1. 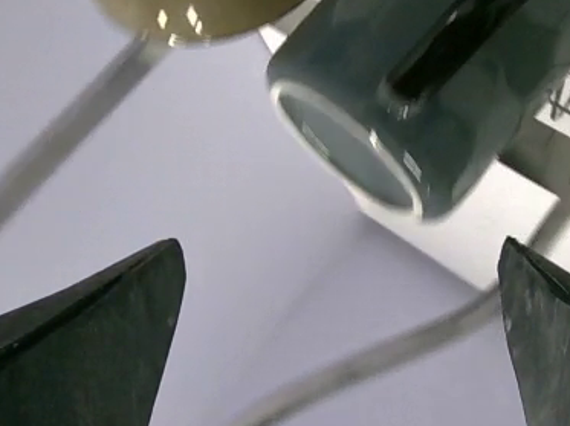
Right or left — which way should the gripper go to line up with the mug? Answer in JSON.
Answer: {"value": "right"}
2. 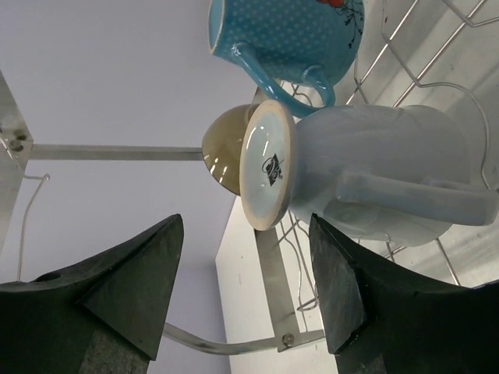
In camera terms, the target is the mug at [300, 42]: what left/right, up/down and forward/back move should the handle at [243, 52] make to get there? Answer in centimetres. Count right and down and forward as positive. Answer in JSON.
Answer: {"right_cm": 4.1, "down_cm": -0.7, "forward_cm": -0.1}
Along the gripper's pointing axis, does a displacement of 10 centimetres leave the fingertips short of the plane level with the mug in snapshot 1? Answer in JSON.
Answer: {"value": false}
